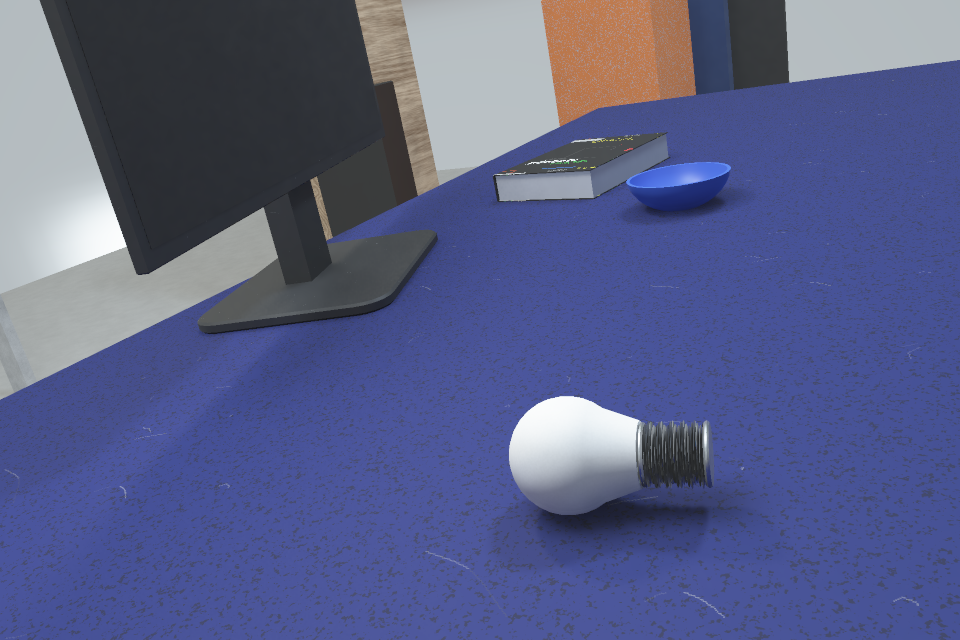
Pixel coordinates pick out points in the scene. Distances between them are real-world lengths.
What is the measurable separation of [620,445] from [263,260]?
3.991m

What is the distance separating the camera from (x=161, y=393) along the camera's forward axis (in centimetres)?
52.8

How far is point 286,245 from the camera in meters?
0.682

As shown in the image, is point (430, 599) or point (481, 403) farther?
point (481, 403)

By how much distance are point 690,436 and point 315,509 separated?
0.559 ft

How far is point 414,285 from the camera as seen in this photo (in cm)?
65.4

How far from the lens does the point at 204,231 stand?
0.511 m

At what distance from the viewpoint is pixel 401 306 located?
1.994 ft

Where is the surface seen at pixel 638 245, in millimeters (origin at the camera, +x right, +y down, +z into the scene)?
(130, -61, 641)

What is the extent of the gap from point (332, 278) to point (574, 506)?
1.435ft

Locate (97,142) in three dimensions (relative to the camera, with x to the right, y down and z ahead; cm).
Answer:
(-20.7, -9.6, 42.3)

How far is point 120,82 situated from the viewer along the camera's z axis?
1.451 feet

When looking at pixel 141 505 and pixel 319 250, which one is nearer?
pixel 141 505

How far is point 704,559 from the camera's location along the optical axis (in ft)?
0.899

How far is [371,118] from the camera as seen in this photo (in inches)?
34.59

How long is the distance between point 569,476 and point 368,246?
52.4 cm

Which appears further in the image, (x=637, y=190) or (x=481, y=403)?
(x=637, y=190)
